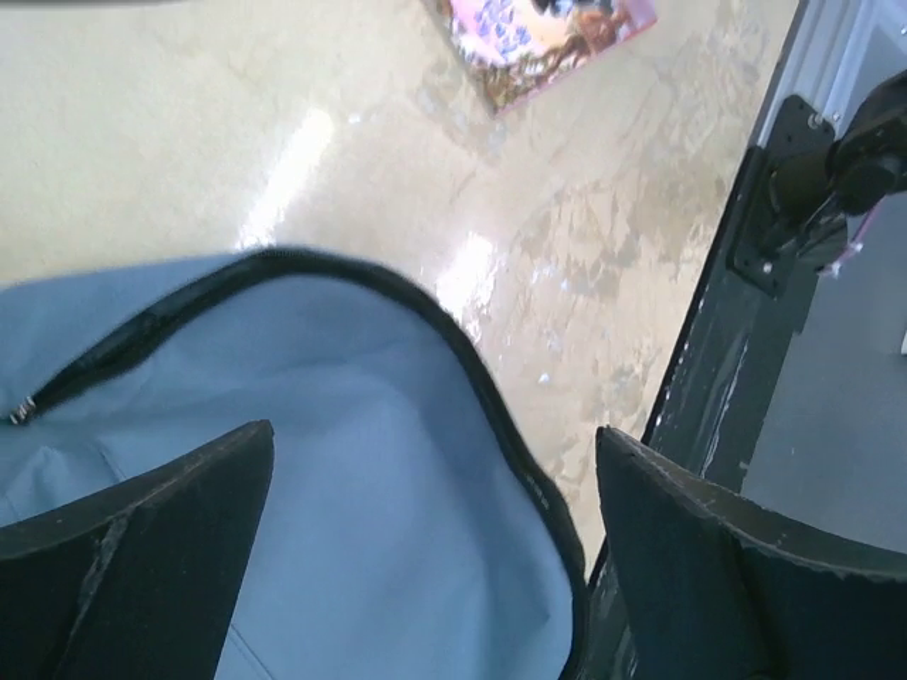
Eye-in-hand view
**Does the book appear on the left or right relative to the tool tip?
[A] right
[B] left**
[A]

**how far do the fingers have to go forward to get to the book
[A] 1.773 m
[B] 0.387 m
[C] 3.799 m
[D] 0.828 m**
[B]

